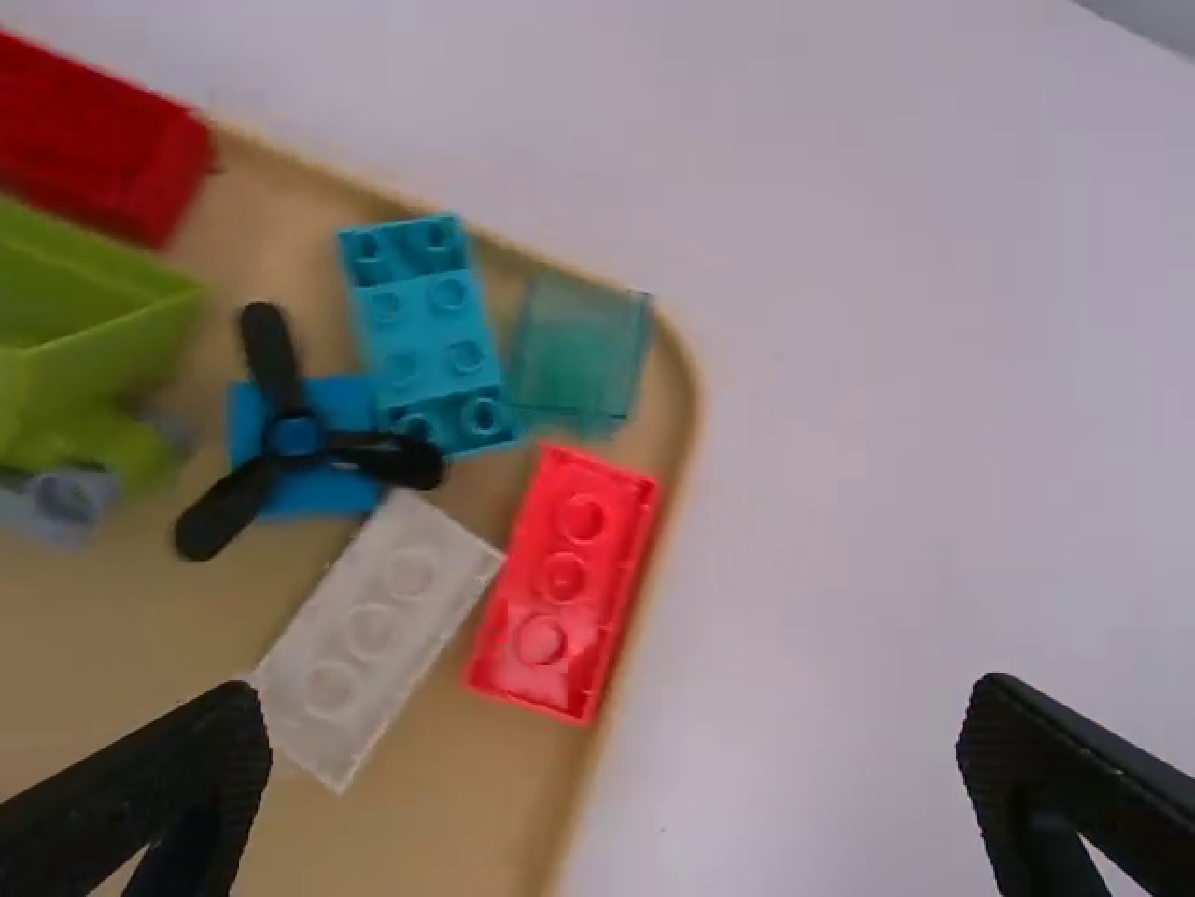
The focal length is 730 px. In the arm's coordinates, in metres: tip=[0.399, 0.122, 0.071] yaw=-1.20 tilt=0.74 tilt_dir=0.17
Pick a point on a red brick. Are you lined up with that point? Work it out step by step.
Red brick: pixel (564, 578)
Where the gripper would land if lowered straight down: (549, 690)
Gap right in the picture: about 0.003 m
Gap up in the picture: about 0.028 m
Picture right, in the arm's axes = (cos(yaw), sin(yaw)) = (cos(-1.20), sin(-1.20)) = (0.362, -0.932)
Picture up, in the arm's axes = (-sin(yaw), cos(yaw)) = (0.932, 0.362)
Move = gap right * picture right + gap up * picture up = 0.003 * (0.362, -0.932) + 0.028 * (0.932, 0.362) = (0.027, 0.007) m
Goal = tip + move = (0.399, 0.122) + (0.027, 0.007) = (0.426, 0.129) m
Length of the move = sqrt(0.027^2 + 0.007^2) = 0.028 m
Lined up (within 0.02 m)? 0.028 >= 0.02, so no
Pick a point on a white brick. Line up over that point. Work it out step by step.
White brick: pixel (378, 638)
Where the gripper would land if lowered straight down: (549, 690)
Gap right in the picture: about -0.042 m
Gap up in the picture: about 0.012 m
Picture right, in the arm's axes = (cos(yaw), sin(yaw)) = (cos(-1.20), sin(-1.20)) = (0.362, -0.932)
Picture up, in the arm's axes = (-sin(yaw), cos(yaw)) = (0.932, 0.362)
Move = gap right * picture right + gap up * picture up = -0.042 * (0.362, -0.932) + 0.012 * (0.932, 0.362) = (-0.004, 0.043) m
Goal = tip + move = (0.399, 0.122) + (-0.004, 0.043) = (0.395, 0.165) m
Length of the move = sqrt((-0.004)^2 + 0.043^2) = 0.043 m
Already lined up (within 0.02 m)? 0.043 >= 0.02, so no
